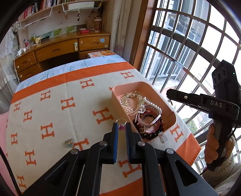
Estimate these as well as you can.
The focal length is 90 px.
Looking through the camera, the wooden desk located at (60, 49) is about 0.68 meters away.
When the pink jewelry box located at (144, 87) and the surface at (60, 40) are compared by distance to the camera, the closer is the pink jewelry box located at (144, 87).
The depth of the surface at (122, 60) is 0.49 meters.
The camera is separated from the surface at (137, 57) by 0.84 meters.
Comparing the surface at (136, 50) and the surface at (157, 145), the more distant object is the surface at (136, 50).
